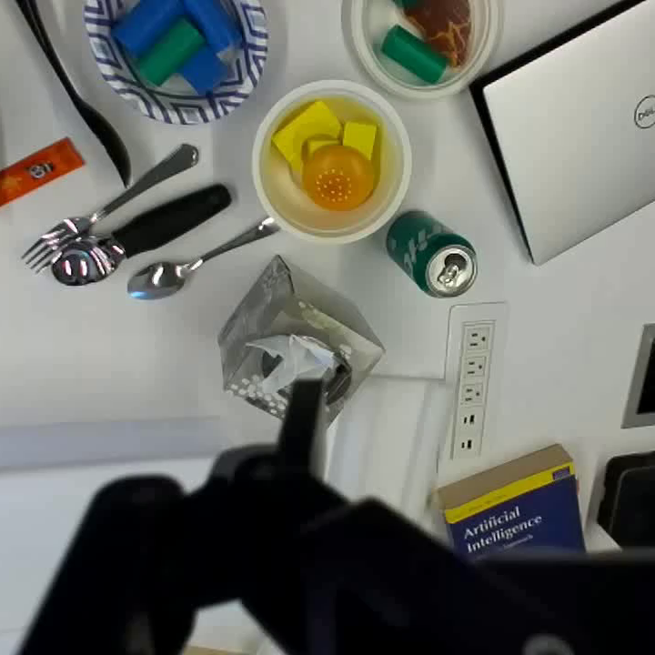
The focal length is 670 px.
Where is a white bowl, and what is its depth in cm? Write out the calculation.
Position in the image: (329, 224)
Opposite edges: (332, 80), (332, 242)
Apparent span = 242 - 80 = 162 px
Physical span ~ 15.0 cm
Distance from the camera = focal length * physical span / apparent span = 670 * 15.0 / 162 = 62.0 cm
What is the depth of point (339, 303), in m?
0.751
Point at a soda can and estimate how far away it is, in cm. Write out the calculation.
Position in the image: (427, 252)
Opposite edges: (413, 281), (449, 228)
Apparent span = sqrt((449 - 413)**2 + (281 - 228)**2) = 64 px
Physical span ~ 6.2 cm
Distance from the camera = focal length * physical span / apparent span = 670 * 6.2 / 64 = 64.9 cm
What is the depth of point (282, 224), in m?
0.639
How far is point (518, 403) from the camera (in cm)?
88.6
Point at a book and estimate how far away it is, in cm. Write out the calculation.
Position in the image: (518, 519)
Opposite edges: (440, 512), (578, 496)
Apparent span = sqrt((578 - 440)**2 + (512 - 496)**2) = 139 px
Physical span ~ 19.4 cm
Distance from the camera = focal length * physical span / apparent span = 670 * 19.4 / 139 = 93.5 cm
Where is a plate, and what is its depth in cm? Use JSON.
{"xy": [363, 45], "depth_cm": 64.0}
